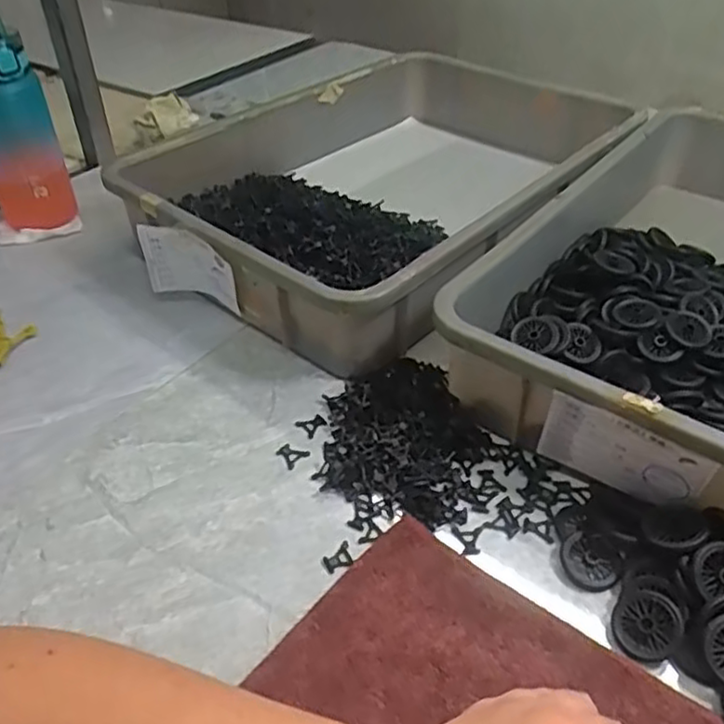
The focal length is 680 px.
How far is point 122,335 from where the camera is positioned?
25.33 inches

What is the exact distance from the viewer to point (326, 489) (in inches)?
19.22

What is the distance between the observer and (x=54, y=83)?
138.4 centimetres

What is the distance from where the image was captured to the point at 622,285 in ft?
1.977

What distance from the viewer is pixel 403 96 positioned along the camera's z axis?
951mm

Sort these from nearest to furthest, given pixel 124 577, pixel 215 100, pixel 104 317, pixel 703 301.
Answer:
1. pixel 124 577
2. pixel 703 301
3. pixel 104 317
4. pixel 215 100

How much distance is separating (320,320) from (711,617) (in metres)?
0.344

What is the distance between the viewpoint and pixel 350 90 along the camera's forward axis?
0.899m

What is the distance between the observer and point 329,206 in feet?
2.511

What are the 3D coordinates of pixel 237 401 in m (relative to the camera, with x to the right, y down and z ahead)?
(-0.104, 0.033, 0.569)

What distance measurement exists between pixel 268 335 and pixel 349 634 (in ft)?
0.991

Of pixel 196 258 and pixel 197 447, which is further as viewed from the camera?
pixel 196 258

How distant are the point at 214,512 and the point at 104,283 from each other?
13.48 inches

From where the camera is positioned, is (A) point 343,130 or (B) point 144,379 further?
(A) point 343,130

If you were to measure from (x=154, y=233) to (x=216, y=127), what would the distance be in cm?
23.1

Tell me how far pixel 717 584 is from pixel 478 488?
16.0cm

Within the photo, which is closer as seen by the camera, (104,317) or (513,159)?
(104,317)

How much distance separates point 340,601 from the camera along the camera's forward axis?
1.364 feet

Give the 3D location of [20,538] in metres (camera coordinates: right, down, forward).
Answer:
(-0.234, 0.121, 0.467)

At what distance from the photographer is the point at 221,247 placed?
0.581 meters

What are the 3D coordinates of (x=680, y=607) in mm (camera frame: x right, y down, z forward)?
(185, 142, 395)

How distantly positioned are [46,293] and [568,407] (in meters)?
0.541

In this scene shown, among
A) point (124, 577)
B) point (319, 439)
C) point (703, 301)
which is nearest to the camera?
point (124, 577)
